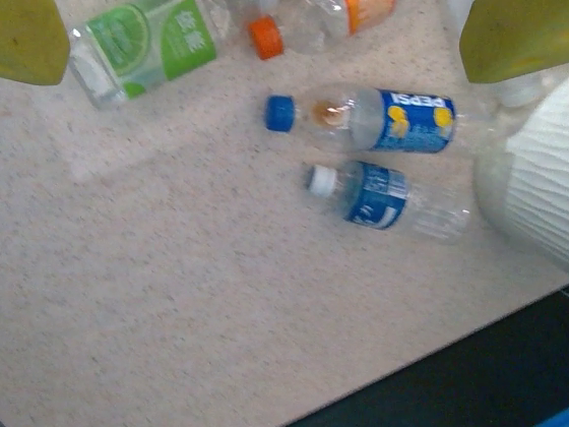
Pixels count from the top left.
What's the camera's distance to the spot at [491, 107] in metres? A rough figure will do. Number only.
0.44
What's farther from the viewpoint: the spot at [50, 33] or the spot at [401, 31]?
spot at [401, 31]
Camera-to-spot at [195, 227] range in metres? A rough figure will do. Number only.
0.39
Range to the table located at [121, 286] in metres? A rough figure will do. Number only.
0.39
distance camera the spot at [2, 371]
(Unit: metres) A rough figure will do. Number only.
0.38
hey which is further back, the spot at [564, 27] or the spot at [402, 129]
spot at [402, 129]
